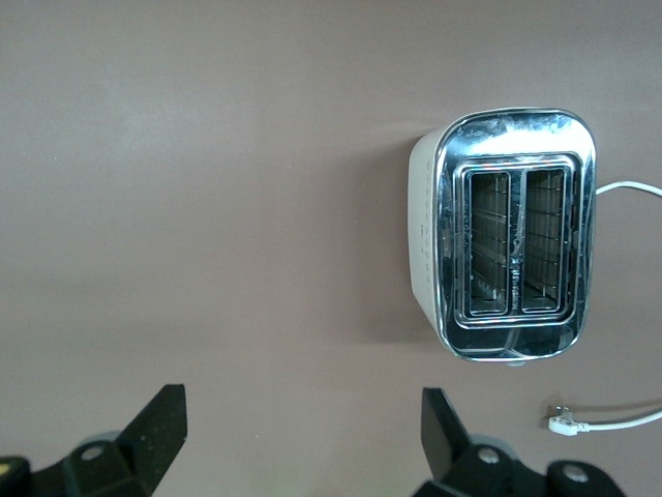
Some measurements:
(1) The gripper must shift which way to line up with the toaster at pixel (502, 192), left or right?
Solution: I'm going with right.
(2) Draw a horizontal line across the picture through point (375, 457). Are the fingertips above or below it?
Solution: In the picture, the fingertips are above point (375, 457).
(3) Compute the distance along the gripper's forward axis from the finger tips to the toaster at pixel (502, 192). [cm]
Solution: Around 24.1 cm to go.
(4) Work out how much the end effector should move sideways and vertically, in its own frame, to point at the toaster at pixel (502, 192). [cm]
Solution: It's 18.0 cm right and 9.0 cm up.
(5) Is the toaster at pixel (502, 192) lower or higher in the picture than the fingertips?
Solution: The toaster at pixel (502, 192) is higher in the picture.
